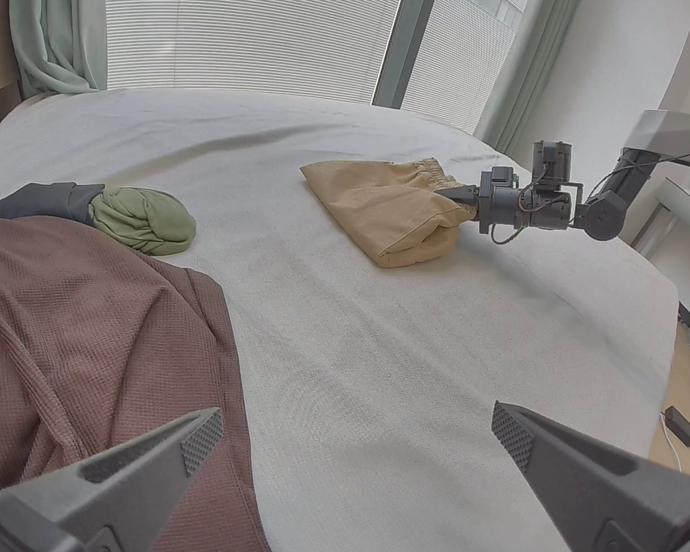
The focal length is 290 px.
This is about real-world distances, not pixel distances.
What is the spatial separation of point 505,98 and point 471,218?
167.2cm

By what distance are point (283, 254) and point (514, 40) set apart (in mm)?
2002

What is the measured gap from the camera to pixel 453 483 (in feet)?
0.63

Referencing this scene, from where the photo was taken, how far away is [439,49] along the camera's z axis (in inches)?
48.42

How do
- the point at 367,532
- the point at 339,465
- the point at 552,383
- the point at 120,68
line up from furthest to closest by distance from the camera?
1. the point at 120,68
2. the point at 552,383
3. the point at 339,465
4. the point at 367,532

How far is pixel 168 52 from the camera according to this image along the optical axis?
81.9cm

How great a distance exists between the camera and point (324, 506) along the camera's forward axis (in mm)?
167

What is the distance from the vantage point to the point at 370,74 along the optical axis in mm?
1282

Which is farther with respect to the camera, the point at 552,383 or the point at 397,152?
the point at 397,152

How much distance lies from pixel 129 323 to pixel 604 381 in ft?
1.77

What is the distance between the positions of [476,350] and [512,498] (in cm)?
15.7

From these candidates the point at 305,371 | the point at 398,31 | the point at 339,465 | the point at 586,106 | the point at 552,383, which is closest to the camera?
the point at 339,465

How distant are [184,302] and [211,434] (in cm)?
17.4

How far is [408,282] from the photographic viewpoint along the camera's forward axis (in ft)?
1.18

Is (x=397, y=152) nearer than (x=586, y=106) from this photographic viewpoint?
Yes

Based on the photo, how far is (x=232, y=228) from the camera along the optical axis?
1.152 ft

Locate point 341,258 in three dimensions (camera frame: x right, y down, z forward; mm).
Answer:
(-4, -23, 362)

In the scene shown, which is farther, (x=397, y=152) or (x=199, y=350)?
(x=397, y=152)

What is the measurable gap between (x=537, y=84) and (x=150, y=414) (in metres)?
2.32

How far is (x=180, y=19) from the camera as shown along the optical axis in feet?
2.48

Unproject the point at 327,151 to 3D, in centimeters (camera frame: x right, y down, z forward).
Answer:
(-3.9, -27.7, 60.9)

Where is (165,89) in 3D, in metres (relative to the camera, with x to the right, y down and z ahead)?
(-0.643, -0.655, 0.812)

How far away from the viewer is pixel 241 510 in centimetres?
14.2
